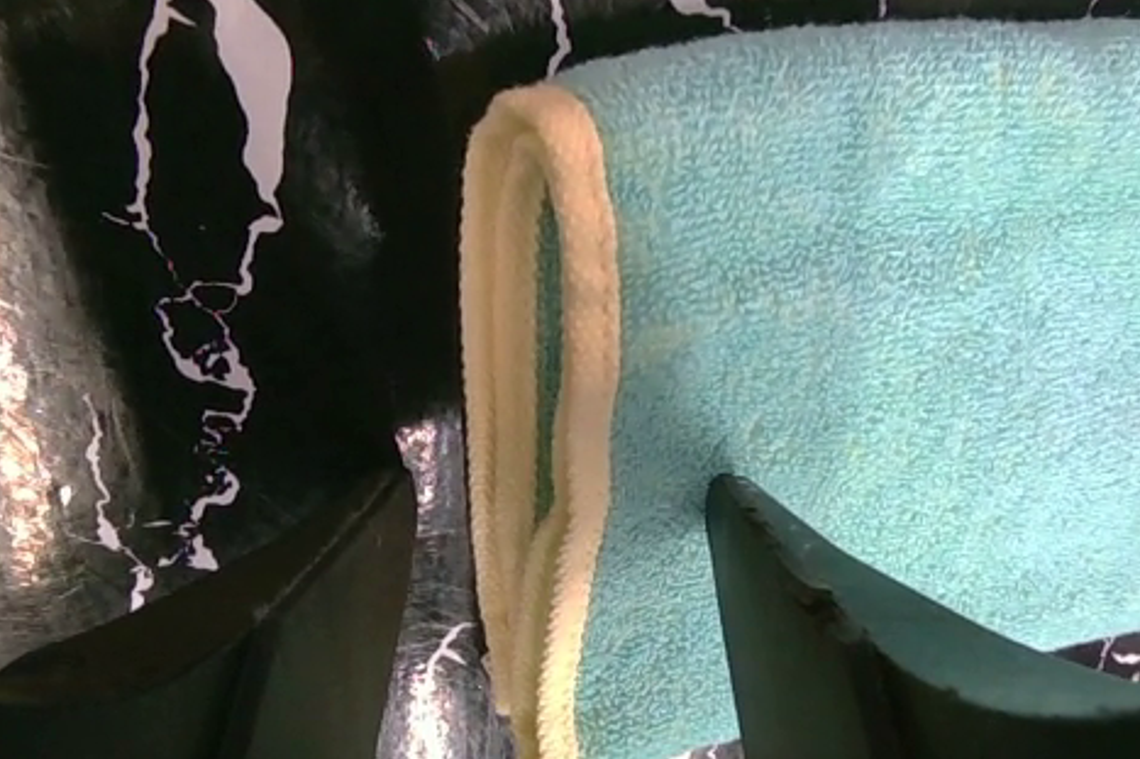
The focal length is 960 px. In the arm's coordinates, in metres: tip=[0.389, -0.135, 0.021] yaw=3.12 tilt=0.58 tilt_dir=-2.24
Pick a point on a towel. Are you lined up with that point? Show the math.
Towel: at (989, 289)
Spot straight below the gripper: (555, 500)
Gap right in the picture ≈ 0.069 m
Gap up in the picture ≈ 0.031 m
Picture right, in the arm's axes = (cos(yaw), sin(yaw)) = (cos(3.12), sin(3.12)) = (-1.000, 0.022)
Picture up, in the arm's axes = (-sin(yaw), cos(yaw)) = (-0.022, -1.000)
Move = gap right · picture right + gap up · picture up = 0.069 · (-1.000, 0.022) + 0.031 · (-0.022, -1.000) = (-0.070, -0.029) m
Goal = tip + move = (0.389, -0.135) + (-0.070, -0.029) = (0.319, -0.164) m
Distance to move = √((-0.070)² + (-0.029)²) = 0.076 m
Lined up (within 0.02 m)? 0.076 ≥ 0.02, so no
